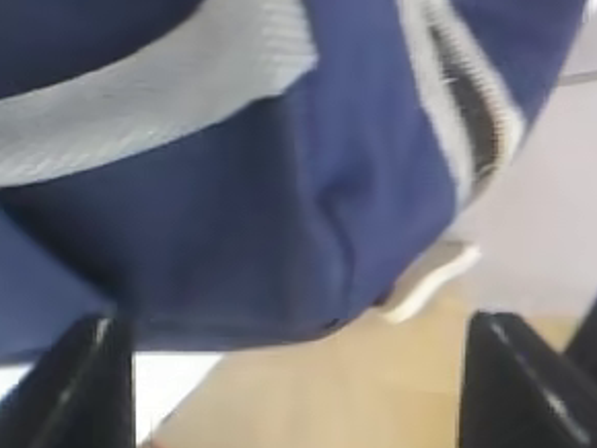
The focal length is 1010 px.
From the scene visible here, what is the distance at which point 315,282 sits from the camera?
193 millimetres

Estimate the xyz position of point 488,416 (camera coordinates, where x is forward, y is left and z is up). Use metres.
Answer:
(0.109, -0.020, -0.020)

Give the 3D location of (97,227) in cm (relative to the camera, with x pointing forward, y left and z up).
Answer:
(21.7, 4.3, -0.1)

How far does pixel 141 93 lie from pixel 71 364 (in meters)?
0.084

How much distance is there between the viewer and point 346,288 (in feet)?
0.635

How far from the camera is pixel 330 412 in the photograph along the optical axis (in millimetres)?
1481

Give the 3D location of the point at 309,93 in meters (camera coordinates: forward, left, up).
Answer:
(0.168, -0.002, 0.022)

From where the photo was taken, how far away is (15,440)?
8.9 centimetres

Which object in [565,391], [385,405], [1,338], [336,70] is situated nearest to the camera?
[565,391]

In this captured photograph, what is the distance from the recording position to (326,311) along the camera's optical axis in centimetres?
19.8

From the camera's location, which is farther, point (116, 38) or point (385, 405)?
point (385, 405)

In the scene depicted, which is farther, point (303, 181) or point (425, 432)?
point (425, 432)

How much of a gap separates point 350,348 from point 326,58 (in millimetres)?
1362

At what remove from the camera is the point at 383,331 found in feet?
5.105

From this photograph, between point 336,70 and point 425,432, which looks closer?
point 336,70

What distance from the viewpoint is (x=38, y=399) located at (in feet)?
0.315

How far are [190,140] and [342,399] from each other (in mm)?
1337

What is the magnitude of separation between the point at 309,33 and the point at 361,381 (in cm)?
138.9

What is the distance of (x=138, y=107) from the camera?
0.178 m

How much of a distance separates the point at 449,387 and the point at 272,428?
14.48 inches

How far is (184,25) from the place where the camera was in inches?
6.73

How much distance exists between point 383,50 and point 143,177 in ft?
0.186

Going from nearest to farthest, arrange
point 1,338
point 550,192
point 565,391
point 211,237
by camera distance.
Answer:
point 565,391
point 211,237
point 1,338
point 550,192
